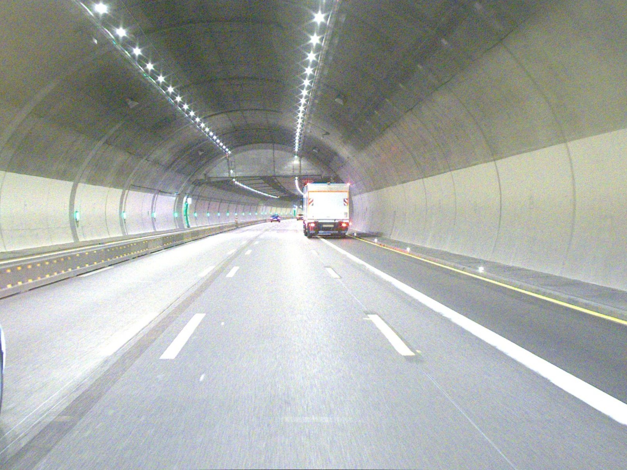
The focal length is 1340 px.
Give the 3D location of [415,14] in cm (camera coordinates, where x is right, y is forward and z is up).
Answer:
(265, 3484, 569)

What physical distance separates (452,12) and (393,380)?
2034 cm

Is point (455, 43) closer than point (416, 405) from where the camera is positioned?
No

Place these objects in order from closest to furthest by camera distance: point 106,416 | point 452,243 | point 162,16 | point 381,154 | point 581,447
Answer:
point 581,447, point 106,416, point 162,16, point 452,243, point 381,154

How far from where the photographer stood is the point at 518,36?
1133 inches

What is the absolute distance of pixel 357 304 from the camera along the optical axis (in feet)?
75.8

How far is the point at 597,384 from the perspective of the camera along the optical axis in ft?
40.9

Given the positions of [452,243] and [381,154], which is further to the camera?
[381,154]

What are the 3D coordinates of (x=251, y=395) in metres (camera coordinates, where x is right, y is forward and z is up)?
(-0.53, 11.39, -1.35)

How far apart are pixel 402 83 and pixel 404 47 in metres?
7.16

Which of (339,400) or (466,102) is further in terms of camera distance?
(466,102)

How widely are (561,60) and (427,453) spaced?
19782mm

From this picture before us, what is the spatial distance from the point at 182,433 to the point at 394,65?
36993mm

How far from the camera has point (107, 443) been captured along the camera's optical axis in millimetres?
9034

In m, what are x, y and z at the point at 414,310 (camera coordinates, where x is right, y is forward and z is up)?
(1.63, 21.67, -1.21)

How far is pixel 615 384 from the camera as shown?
489 inches

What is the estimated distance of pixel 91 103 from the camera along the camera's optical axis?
53408 millimetres

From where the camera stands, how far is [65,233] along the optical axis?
198 ft

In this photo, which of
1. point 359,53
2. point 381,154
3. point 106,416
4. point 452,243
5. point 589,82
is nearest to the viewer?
point 106,416

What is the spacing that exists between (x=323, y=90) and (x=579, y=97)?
39.0 meters

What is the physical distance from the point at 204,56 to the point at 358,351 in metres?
40.9

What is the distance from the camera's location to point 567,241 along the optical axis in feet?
103

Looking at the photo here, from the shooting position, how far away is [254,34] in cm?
4971
